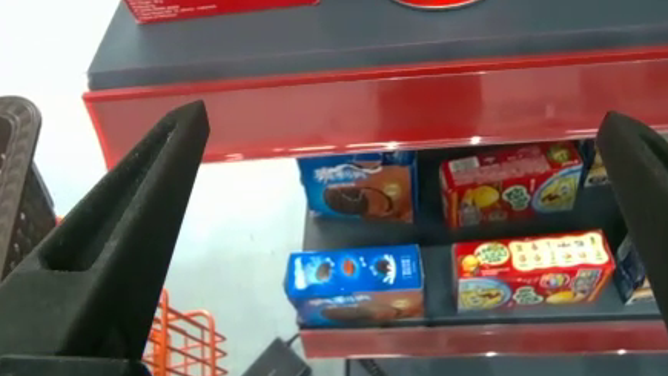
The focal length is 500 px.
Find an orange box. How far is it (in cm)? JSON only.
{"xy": [548, 269], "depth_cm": 49.0}
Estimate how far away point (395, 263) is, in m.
0.500
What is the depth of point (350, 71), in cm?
22.7
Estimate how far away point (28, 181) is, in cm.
28.8
